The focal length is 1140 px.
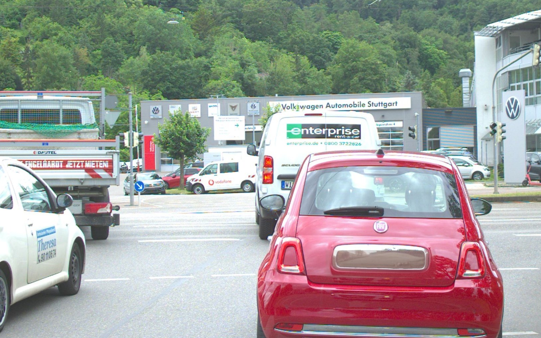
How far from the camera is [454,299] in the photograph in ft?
22.6

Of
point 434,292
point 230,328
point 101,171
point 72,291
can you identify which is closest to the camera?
point 434,292

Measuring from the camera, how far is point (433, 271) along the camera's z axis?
686 cm

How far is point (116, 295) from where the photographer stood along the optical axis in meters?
11.5

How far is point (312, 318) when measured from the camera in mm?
6873

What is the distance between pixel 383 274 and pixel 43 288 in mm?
4167

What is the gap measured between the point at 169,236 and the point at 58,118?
2.61m

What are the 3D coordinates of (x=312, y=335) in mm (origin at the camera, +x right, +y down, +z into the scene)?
(254, 995, 6852)

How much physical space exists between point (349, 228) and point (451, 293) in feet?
2.46

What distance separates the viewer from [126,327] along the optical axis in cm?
966

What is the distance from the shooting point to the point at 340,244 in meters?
7.06

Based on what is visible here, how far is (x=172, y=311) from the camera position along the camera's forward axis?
34.9 feet

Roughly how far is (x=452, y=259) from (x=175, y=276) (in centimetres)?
647

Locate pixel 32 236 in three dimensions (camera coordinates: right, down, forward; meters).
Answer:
(-2.05, 0.58, 9.74)

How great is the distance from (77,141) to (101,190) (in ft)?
3.19

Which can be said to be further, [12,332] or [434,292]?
[12,332]

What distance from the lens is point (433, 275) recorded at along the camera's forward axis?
678 cm

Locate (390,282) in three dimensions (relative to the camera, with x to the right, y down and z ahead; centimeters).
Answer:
(74, 69, 695)

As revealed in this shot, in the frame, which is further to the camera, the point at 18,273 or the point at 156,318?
the point at 156,318

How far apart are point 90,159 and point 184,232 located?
342 centimetres

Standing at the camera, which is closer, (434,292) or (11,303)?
(434,292)

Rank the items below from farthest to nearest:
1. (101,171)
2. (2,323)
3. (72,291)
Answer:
1. (101,171)
2. (72,291)
3. (2,323)

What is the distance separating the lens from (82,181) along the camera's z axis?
52.2 ft
